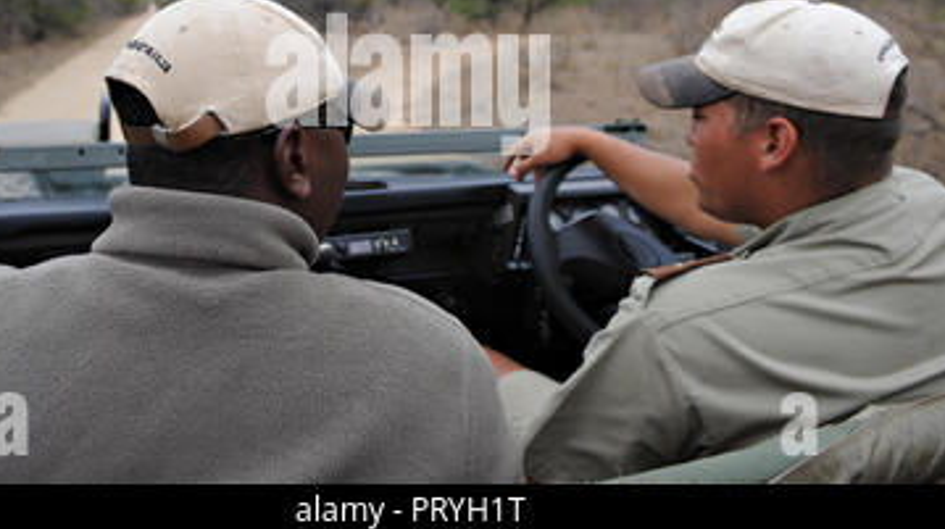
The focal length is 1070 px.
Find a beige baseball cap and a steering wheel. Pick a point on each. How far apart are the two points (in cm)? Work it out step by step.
Beige baseball cap: pixel (235, 72), depth: about 85.1 cm
Steering wheel: pixel (585, 256), depth: about 133.3 cm
Difference in the image plane: about 41.4 cm
Depth difference = 133.3 - 85.1 = 48.2 cm
Total distance = sqrt(difference in the image plane^2 + depth difference^2) = sqrt(41.4^2 + 48.2^2) = 63.5 cm
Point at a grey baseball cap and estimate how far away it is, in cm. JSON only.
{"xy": [785, 61], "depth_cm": 103.8}
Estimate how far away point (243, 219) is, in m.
0.835
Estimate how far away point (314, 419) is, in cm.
79.4
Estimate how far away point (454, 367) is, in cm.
83.1
